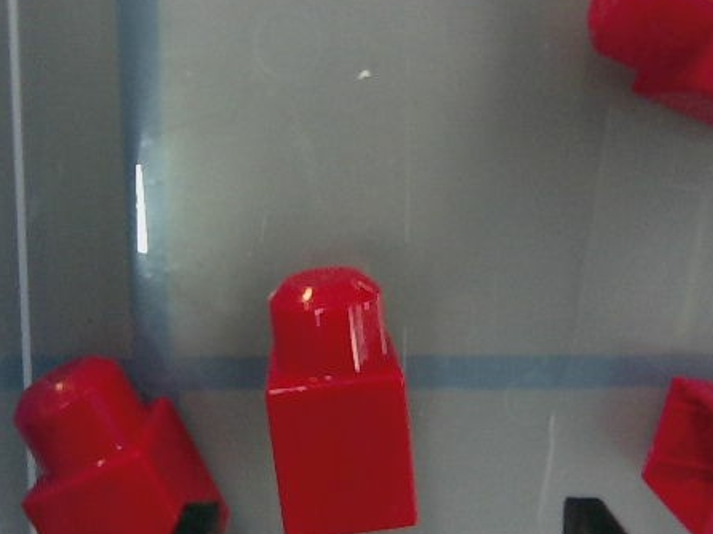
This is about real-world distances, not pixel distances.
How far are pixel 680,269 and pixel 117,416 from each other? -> 14.8cm
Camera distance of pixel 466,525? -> 21.3cm
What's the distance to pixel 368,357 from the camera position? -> 16.8cm
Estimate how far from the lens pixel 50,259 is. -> 18.7cm
